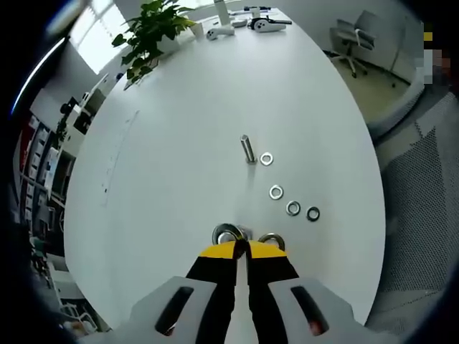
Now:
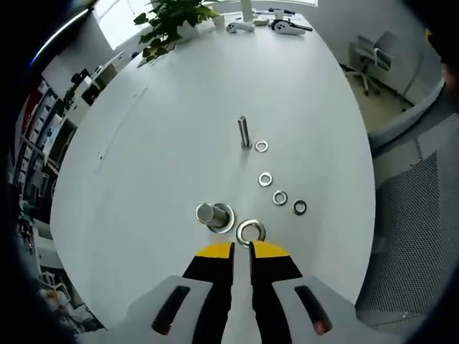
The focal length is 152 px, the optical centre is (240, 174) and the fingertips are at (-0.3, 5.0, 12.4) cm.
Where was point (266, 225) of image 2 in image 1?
[284, 237]
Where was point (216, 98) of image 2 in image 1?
[209, 113]
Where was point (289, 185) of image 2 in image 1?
[299, 195]
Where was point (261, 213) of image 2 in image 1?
[277, 225]
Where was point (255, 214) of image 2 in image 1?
[271, 227]
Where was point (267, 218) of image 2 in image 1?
[283, 230]
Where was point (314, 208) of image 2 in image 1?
[326, 213]
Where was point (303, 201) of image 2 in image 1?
[315, 208]
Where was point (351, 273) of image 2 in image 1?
[367, 272]
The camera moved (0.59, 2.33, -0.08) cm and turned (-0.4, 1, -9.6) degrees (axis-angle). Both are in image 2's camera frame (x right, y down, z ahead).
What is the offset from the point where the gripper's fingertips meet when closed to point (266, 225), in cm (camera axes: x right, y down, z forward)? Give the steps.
Match in image 1: (284, 237)
Lens distortion: too large to triangulate
Estimated depth: about 17.9 cm
Right of the camera: about 3.3 cm
Down from the camera: about 6.3 cm
Offset = (right, down, depth) - fingertips = (3.3, 6.3, 17.9) - (-0.3, 5.0, 12.4) = (3.6, 1.3, 5.5) cm
Between the fingers? no
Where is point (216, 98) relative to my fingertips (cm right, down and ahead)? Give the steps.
Match in image 1: (209, 113)
Lens distortion: small
Without the rotation = (209, 113) rotated by (0.4, -1, 9.6) degrees = (217, 107)
Shift in y = 107 - 98 = 9 px, too small to triangulate
Estimated depth: about 27.3 cm
Right of the camera: about -4.8 cm
Down from the camera: about -15.2 cm
Offset = (right, down, depth) - fingertips = (-4.8, -15.2, 27.3) - (-0.3, 5.0, 12.4) = (-4.5, -20.2, 14.9) cm
Between the fingers? no
